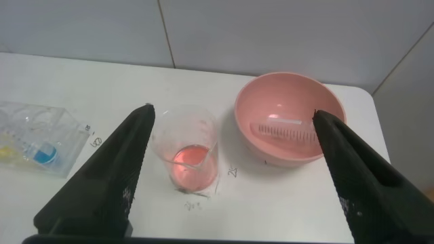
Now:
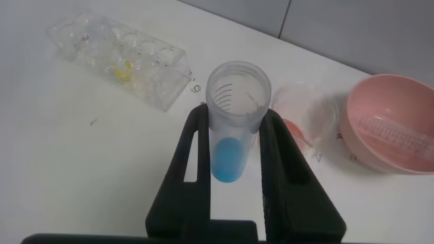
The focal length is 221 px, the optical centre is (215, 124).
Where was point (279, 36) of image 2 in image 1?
[174, 66]
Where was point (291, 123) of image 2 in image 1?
[199, 147]
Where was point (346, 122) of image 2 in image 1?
[238, 131]
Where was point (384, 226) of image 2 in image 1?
[310, 220]
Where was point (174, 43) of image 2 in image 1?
[68, 100]
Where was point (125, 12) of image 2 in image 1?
[10, 83]
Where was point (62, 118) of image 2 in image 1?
out of view
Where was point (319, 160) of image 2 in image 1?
[235, 175]
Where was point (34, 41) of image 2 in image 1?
out of view
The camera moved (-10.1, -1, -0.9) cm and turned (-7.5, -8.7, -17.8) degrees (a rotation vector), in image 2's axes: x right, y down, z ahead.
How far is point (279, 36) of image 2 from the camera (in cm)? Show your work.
Match in image 1: (174, 66)
Lens distortion: small
With the camera's turn undone = (174, 66) rotated by (7.5, 8.7, 17.8) degrees = (231, 30)
Disparity in x = 231 - 279 = -48 px
Pixels from centre = 231 - 215 = 16 px
Depth = (focal length * move right - pixels from centre * move ahead) / disparity = (221 * (-10.1) - 16 * (-0.9)) / (-48) = (-2232.1 - (-14.4)) / (-48) = -2217.7 / (-48) = 46.2 cm
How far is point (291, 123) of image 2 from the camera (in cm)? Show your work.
Match in image 1: (199, 147)
Lens distortion: small
With the camera's turn undone = (199, 147) rotated by (7.5, 8.7, 17.8) degrees = (230, 118)
Disparity in x = 230 - 291 = -61 px
Pixels from centre = 230 - 215 = 15 px
Depth = (focal length * move right - pixels from centre * move ahead) / disparity = (221 * (-10.1) - 15 * (-0.9)) / (-61) = (-2232.1 - (-13.5)) / (-61) = -2218.6 / (-61) = 36.4 cm
